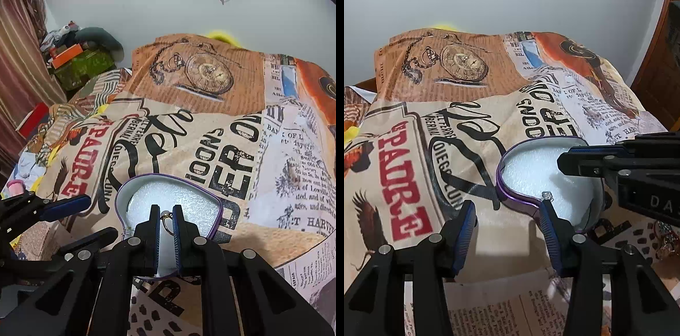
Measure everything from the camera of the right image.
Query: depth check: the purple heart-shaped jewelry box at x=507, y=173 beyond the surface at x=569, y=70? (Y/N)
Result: N.
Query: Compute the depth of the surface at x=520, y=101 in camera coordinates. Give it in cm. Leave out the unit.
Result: 24.3
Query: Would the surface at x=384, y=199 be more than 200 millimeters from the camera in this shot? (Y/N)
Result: N.
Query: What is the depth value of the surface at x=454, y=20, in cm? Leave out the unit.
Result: 82.8
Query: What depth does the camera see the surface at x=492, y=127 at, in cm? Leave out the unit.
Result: 21.6
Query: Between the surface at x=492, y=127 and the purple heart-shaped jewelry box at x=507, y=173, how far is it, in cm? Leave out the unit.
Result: 8.0
